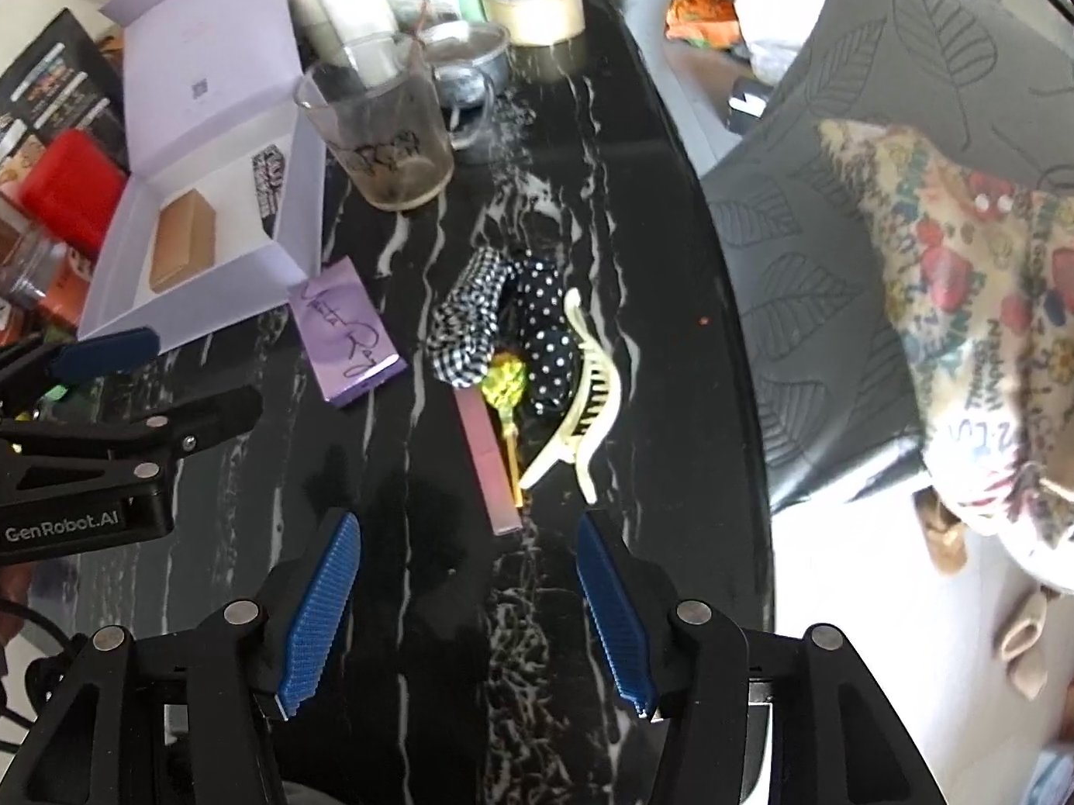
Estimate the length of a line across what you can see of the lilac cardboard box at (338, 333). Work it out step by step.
Actual span ≈ 5.0 cm
Endpoints: (306, 351), (377, 313)
Span in pixels = √((377 - 306)² + (351 - 313)²) = 81 px
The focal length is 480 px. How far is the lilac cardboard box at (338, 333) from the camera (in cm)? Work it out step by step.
Distance = focal length × actual span / span in pixels = 480 × 5.0 / 81 = 29.6 cm
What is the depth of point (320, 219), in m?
0.344
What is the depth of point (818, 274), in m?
0.315
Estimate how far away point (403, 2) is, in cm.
39.1
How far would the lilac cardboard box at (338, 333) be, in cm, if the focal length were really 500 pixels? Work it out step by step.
Distance = focal length × actual span / span in pixels = 500 × 5.0 / 81 = 30.9 cm
